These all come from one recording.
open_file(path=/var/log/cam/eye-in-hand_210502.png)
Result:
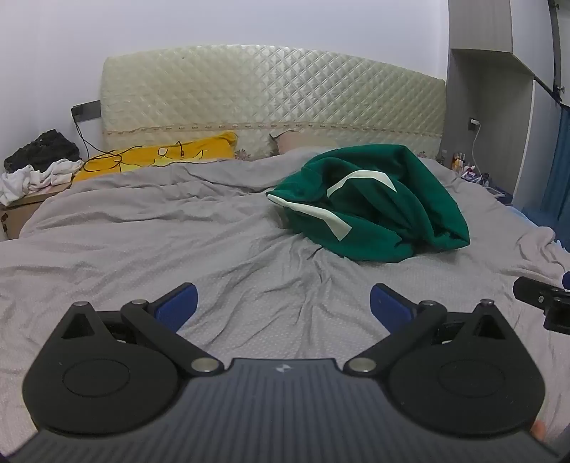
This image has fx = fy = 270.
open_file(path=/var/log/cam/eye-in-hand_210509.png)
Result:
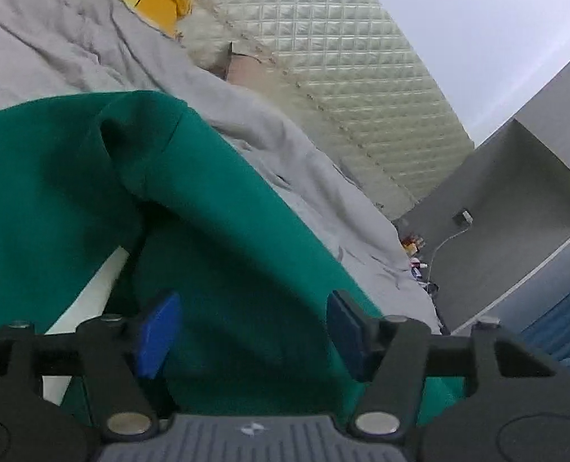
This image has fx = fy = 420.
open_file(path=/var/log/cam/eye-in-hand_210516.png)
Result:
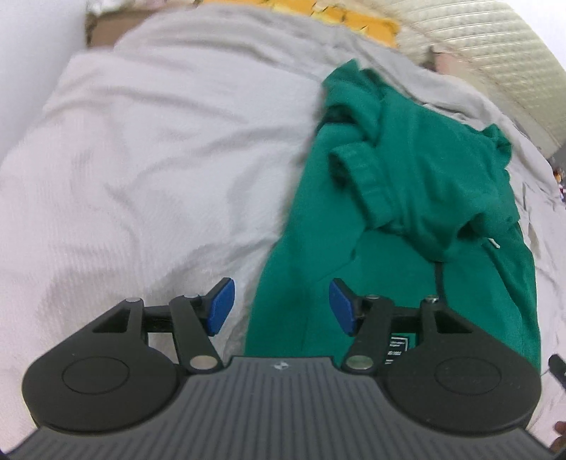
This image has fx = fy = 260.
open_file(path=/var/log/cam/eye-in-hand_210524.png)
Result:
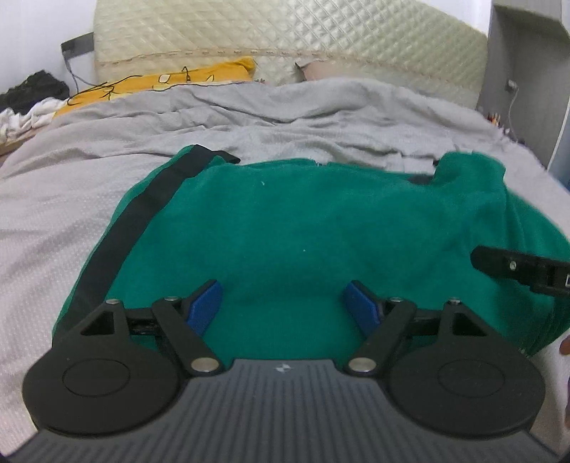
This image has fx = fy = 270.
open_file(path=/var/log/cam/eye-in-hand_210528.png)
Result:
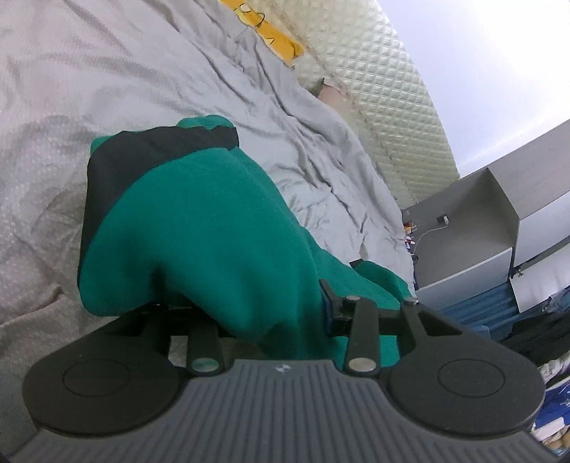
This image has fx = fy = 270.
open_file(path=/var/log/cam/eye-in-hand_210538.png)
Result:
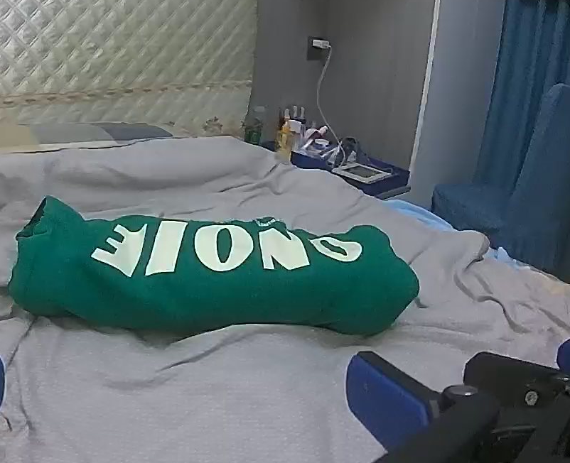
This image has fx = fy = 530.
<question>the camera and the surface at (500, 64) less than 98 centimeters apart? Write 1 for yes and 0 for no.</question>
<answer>0</answer>
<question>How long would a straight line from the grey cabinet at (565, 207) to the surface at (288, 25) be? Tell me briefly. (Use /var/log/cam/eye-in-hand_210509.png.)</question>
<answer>approx 145.6 centimeters</answer>
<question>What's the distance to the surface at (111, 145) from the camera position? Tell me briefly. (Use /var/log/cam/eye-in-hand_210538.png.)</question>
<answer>Depth: 102.1 centimeters.</answer>
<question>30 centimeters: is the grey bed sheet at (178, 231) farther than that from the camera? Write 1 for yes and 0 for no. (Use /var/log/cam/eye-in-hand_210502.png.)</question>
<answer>1</answer>
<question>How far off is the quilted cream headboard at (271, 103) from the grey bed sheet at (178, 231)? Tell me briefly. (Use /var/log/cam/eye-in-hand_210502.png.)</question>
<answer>They're about 76.9 centimeters apart.</answer>
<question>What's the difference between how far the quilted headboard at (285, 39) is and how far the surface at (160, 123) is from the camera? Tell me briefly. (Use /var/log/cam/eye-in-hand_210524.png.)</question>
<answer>The quilted headboard at (285, 39) is 27.4 centimeters farther back.</answer>
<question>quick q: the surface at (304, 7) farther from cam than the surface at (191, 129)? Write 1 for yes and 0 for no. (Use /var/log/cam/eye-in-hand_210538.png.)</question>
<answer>1</answer>
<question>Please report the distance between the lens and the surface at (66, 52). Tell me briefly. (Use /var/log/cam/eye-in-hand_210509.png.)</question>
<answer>That's 50.4 centimeters.</answer>
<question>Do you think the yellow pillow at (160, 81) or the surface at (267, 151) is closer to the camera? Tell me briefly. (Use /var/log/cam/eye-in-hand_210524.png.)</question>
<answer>That would be the surface at (267, 151).</answer>
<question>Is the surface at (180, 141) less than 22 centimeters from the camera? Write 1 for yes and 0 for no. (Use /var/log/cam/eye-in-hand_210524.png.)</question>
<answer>0</answer>
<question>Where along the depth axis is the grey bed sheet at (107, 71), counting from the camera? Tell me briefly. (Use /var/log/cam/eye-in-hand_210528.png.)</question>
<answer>Close to 24.3 centimeters.</answer>
